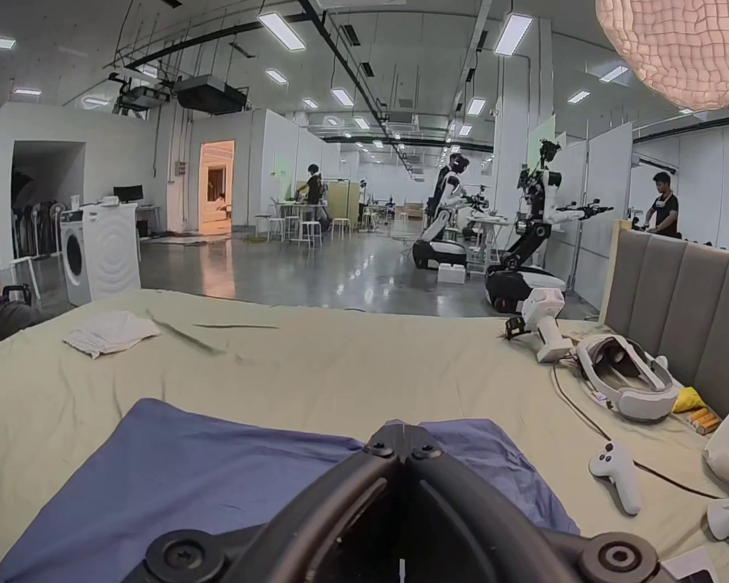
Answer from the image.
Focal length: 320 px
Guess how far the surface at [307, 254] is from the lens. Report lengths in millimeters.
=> 4749mm.
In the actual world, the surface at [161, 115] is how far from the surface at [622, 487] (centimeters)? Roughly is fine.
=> 859cm.
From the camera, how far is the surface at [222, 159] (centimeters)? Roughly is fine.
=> 666cm.
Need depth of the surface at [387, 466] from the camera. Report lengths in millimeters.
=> 82mm.
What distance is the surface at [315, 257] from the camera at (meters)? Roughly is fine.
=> 4.51m.
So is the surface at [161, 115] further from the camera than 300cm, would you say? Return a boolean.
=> True
